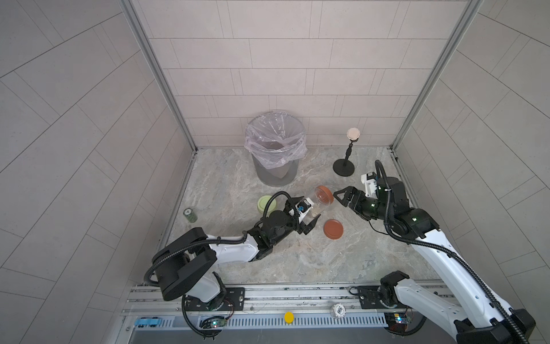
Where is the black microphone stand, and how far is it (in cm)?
(339, 164), 114.9 cm
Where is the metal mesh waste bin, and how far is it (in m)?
(264, 174), 1.073 m
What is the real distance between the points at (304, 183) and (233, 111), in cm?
51.3
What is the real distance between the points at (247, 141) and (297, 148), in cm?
20.6
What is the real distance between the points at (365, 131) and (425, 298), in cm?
83.3
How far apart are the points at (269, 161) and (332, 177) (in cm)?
38.7
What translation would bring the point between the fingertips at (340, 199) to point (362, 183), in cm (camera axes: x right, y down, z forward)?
6.3, -6.3, -4.1
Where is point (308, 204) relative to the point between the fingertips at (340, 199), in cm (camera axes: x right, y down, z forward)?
-12.1, 0.3, -7.6
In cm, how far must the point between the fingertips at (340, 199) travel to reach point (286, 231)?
22.2
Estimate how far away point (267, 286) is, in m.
0.780
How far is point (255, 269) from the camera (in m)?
0.810
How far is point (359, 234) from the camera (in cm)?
89.9
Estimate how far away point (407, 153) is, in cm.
114.3
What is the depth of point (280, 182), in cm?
107.0
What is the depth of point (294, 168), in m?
1.107
